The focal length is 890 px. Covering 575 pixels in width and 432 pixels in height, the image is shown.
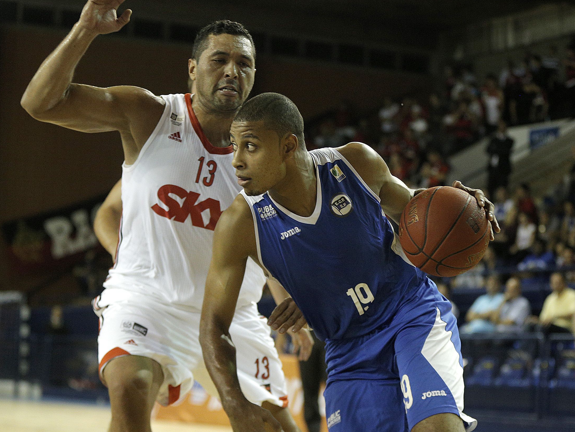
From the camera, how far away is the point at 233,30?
13.3 feet

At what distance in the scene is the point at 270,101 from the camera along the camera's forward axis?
334 cm

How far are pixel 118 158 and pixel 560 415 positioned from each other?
15447 millimetres

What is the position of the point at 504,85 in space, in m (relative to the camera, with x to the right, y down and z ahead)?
(4.10, -2.45, 16.57)

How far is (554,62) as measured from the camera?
43.0 ft

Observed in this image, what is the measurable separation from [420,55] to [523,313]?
15.6m

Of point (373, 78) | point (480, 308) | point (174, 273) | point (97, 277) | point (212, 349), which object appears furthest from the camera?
point (373, 78)

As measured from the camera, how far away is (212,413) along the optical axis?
11887 millimetres

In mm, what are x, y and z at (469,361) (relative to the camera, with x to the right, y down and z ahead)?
(2136, 1710, 10302)

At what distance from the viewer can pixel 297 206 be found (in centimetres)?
349

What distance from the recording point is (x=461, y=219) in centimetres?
344

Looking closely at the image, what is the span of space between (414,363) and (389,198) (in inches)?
27.8

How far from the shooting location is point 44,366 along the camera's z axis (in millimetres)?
16518

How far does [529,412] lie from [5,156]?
15.6m

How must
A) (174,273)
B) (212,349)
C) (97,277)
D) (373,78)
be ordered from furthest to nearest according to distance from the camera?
(373,78), (97,277), (174,273), (212,349)

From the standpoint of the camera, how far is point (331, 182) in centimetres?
353

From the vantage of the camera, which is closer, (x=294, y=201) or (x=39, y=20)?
(x=294, y=201)

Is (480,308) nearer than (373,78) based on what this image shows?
Yes

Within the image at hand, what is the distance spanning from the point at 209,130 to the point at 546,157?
11.0 metres

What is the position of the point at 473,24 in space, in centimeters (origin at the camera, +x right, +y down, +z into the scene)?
(449, -463, 2125)

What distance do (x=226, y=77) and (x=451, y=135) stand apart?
14985 mm

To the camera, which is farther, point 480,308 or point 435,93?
point 435,93

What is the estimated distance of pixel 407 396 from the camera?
10.8 ft
